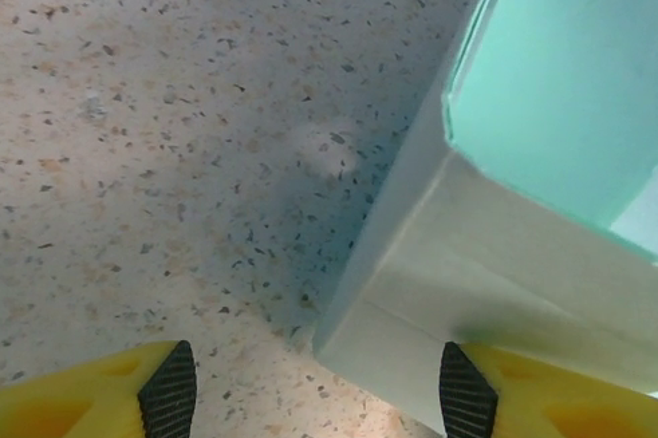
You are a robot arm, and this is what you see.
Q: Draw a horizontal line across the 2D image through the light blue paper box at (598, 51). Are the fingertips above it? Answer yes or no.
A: No
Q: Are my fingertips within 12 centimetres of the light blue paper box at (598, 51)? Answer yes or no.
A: Yes
